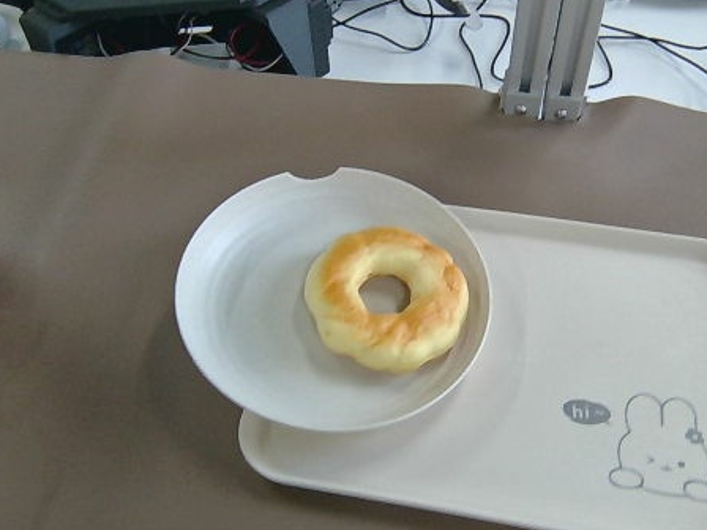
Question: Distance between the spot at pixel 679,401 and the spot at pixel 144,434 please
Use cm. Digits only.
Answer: 32.7

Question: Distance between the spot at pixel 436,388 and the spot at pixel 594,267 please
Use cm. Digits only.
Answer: 15.4

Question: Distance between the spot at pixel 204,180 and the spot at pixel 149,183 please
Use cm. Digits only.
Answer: 4.3

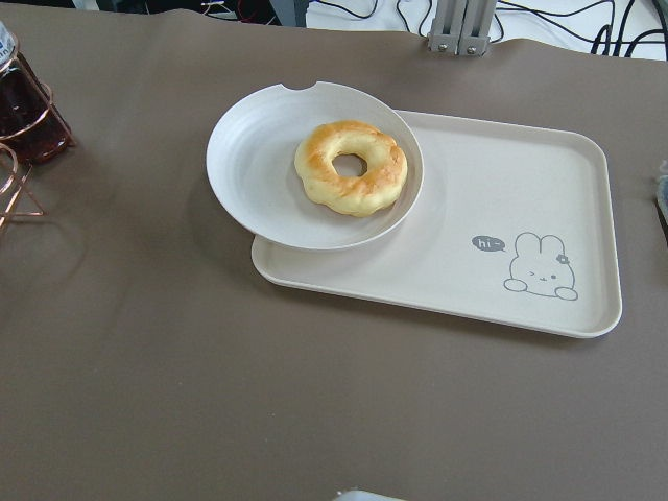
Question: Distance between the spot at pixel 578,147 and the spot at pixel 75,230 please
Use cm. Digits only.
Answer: 49.3

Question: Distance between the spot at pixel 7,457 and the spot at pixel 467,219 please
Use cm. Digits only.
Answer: 41.2

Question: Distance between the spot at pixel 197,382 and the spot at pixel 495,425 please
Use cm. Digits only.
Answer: 22.4

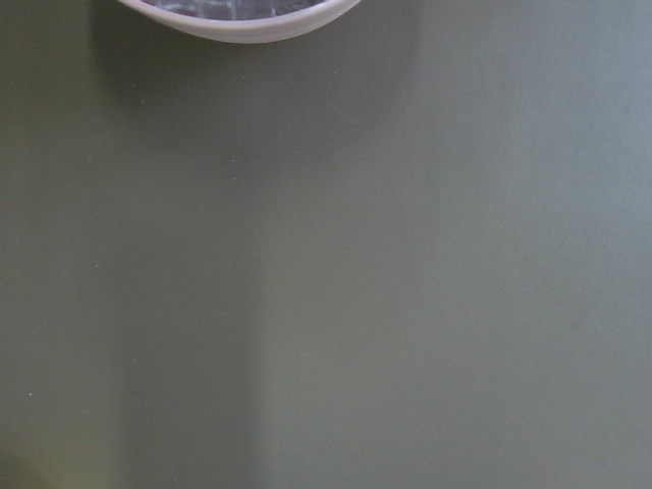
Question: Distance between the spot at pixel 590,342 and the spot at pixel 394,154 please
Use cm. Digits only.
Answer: 17.9

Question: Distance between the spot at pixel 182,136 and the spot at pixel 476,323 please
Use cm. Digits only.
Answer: 22.4

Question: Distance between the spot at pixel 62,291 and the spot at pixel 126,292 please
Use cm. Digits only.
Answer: 4.1

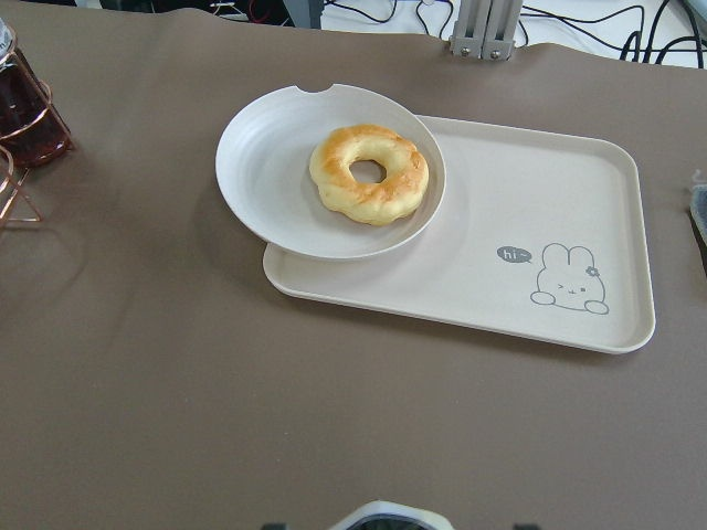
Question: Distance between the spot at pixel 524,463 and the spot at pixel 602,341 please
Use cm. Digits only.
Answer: 11.4

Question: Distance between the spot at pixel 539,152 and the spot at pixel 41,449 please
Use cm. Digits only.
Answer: 47.9

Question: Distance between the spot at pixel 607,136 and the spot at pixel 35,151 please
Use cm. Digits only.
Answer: 54.5

